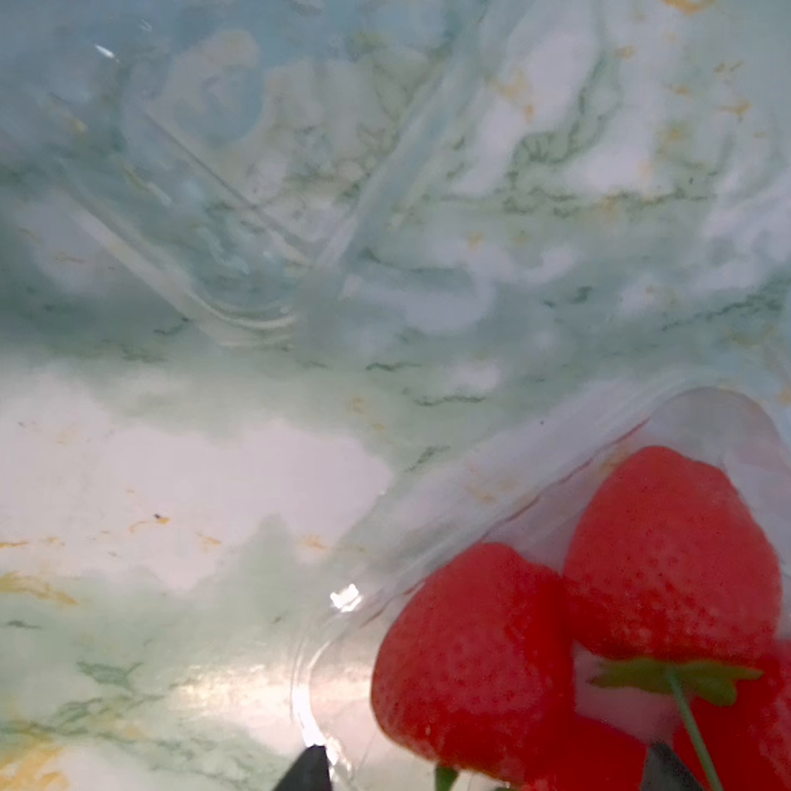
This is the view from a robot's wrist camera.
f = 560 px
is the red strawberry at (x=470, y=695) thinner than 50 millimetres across Yes.
